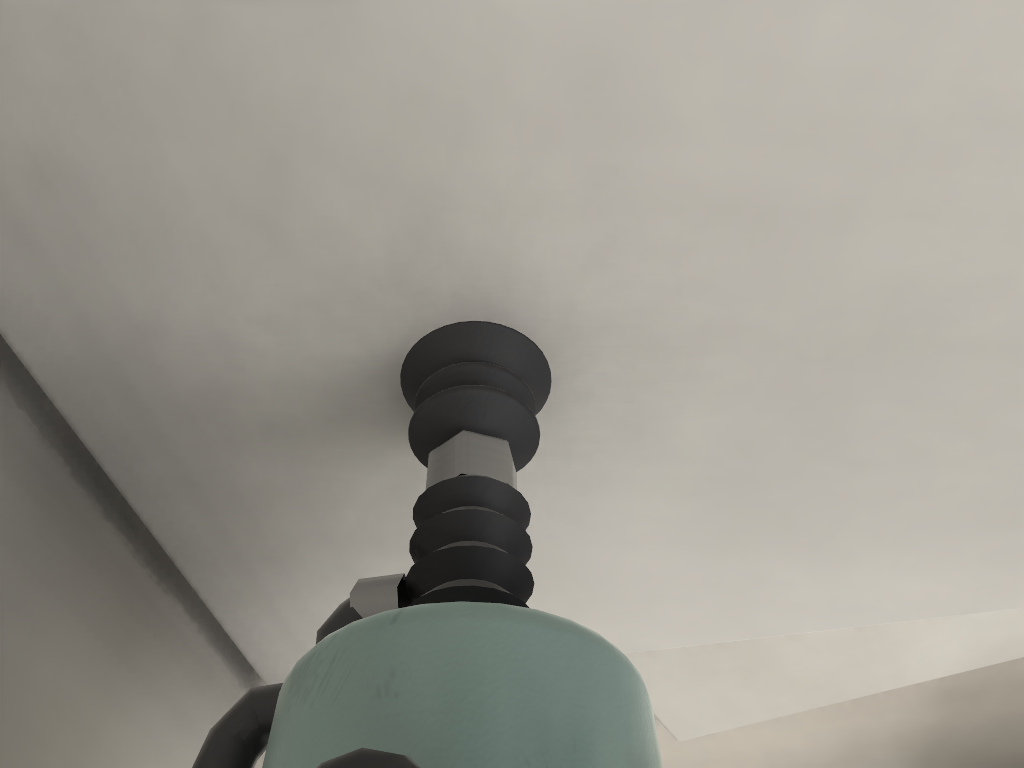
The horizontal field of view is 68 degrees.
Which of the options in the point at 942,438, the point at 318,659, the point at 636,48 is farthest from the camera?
the point at 942,438

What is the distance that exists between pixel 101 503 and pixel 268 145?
0.083 meters

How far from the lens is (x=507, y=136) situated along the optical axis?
9.8 centimetres

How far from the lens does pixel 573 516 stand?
0.484 ft

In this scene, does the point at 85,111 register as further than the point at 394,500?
No

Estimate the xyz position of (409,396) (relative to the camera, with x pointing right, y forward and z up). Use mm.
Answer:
(-17, 125, -2)

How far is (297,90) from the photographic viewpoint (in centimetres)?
9.4

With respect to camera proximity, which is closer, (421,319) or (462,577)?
(462,577)

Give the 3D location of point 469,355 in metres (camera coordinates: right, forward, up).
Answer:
(-0.007, 0.117, 0.004)

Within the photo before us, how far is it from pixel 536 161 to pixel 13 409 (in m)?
0.094

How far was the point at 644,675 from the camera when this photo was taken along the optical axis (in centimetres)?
48.8

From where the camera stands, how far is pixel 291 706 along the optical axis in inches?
2.76

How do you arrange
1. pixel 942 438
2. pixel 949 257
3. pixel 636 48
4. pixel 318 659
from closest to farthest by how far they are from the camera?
pixel 318 659, pixel 636 48, pixel 949 257, pixel 942 438

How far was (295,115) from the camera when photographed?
9.6cm

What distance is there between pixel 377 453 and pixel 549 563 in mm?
46

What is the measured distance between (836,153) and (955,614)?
0.408ft

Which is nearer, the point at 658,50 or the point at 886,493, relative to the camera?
the point at 658,50

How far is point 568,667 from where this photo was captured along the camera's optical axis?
68 mm

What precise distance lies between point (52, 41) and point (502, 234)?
59 mm

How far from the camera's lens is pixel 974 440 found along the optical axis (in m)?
0.137

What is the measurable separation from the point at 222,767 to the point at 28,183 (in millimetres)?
78

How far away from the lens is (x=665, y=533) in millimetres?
152

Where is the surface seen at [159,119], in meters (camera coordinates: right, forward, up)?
(-0.045, 0.096, 0.034)
